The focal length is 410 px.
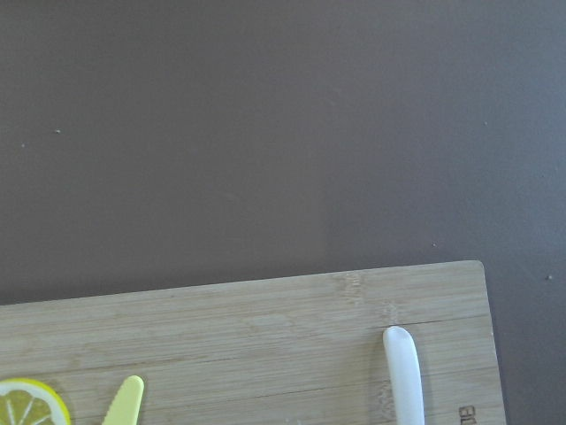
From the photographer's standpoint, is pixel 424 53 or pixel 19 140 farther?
pixel 424 53

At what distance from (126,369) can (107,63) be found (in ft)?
0.622

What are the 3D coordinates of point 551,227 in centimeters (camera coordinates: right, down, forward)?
(18.4, 0.8, 28.2)

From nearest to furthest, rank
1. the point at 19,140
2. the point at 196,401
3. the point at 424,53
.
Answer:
the point at 196,401, the point at 19,140, the point at 424,53

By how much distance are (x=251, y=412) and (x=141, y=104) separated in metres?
0.198

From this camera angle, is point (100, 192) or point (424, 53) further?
point (424, 53)

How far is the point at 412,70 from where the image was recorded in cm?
28.9

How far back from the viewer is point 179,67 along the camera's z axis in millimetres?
271

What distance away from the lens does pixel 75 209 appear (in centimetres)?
25.1

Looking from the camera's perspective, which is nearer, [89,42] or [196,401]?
[196,401]

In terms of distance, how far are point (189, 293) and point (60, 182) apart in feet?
0.350

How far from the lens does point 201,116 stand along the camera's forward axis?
26.8 cm

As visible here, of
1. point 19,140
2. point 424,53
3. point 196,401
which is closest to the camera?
point 196,401

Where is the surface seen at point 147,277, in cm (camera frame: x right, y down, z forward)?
(-8.2, 3.8, 24.9)

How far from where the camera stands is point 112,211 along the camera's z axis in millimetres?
253

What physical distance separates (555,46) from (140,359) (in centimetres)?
35.7

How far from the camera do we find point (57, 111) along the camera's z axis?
25.8cm

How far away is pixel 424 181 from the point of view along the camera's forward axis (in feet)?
0.910

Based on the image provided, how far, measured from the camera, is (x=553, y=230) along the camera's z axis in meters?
0.282

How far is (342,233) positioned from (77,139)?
0.178 meters

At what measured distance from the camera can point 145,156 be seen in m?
0.260

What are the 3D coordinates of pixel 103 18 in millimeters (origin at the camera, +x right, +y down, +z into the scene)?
(-119, -130, 271)

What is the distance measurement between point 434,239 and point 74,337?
225 mm
